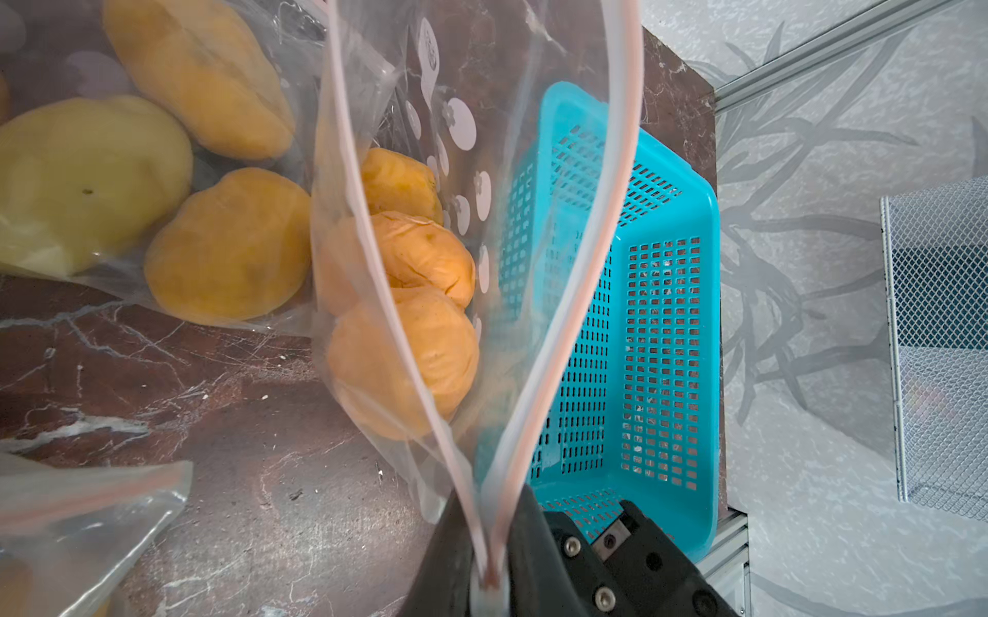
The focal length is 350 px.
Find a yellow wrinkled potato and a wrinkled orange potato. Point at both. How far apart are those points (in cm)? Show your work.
Yellow wrinkled potato: at (187, 48), depth ≈ 16.6 cm
Wrinkled orange potato: at (228, 258), depth ≈ 17.2 cm
Gap across the image ≈ 9.6 cm
Depth gap = 17.2 - 16.6 = 0.6 cm
Straight-line distance = √(gap across the image² + depth gap²) = √(9.6² + 0.6²) = 9.6 cm
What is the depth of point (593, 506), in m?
0.348
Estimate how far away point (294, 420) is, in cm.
23.5
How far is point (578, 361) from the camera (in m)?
0.393
